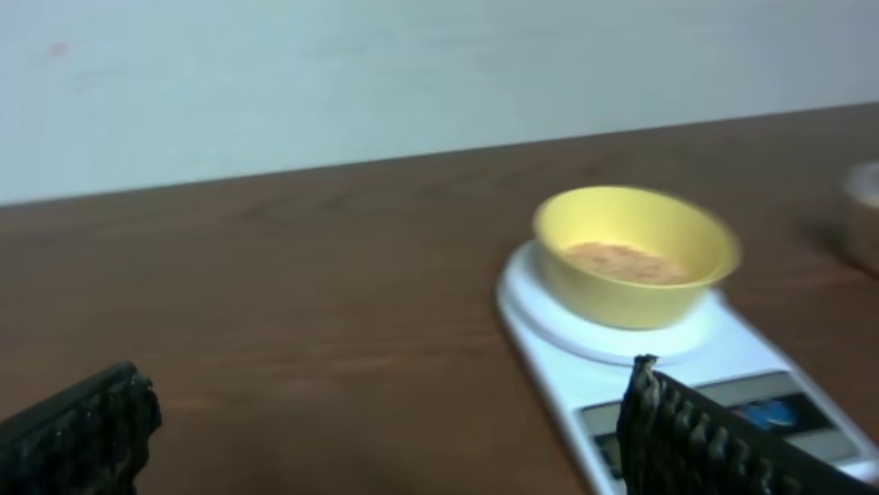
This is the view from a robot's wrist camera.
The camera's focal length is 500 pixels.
i need the depth for the white scale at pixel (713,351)
(Unit: centimeters)
31.5 centimetres
What distance is the pale-yellow bowl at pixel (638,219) from the robot's fingertips in centimeters?
32.9 centimetres
How far left or right should I steer the arm to line up with the white scale in centimeters?
right: 20.5 centimetres
